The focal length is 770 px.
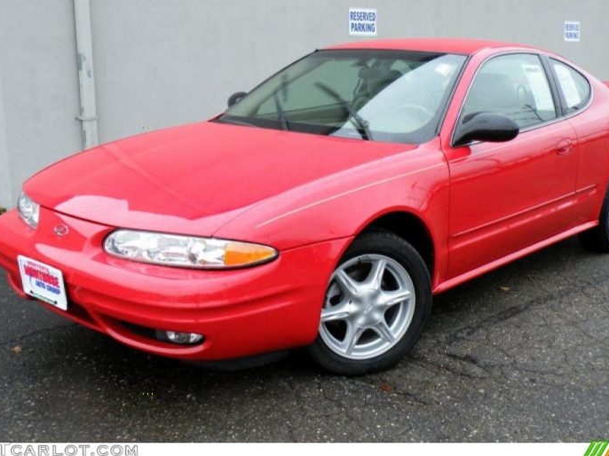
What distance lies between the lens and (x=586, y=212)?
4772 mm

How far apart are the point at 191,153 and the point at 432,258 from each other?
1233mm

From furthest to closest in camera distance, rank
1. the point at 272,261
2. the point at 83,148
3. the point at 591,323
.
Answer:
1. the point at 83,148
2. the point at 591,323
3. the point at 272,261

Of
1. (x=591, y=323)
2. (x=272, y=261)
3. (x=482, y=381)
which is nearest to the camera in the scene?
(x=272, y=261)

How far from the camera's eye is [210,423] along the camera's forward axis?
305 cm

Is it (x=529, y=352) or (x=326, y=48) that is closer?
(x=529, y=352)

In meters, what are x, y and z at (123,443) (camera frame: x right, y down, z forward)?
(-0.67, 0.80, 2.92)

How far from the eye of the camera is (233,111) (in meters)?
4.47

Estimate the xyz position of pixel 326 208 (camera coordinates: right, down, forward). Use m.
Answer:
(0.09, -0.08, 3.08)

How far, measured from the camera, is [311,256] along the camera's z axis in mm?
2998

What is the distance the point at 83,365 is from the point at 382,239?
57.7 inches

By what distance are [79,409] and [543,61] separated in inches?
130

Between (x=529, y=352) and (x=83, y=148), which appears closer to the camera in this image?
(x=529, y=352)

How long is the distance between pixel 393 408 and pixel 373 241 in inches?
27.3

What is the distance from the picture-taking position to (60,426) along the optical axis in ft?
9.91

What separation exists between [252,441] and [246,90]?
4.76 meters

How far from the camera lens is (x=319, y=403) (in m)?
3.20

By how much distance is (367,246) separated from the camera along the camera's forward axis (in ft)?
10.7

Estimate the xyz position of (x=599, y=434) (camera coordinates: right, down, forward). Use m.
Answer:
(1.14, 0.80, 2.99)

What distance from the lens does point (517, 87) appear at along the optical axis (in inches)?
171

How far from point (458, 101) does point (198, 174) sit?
1.38 metres

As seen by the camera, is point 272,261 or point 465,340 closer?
point 272,261

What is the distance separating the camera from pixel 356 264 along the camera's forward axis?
336 cm
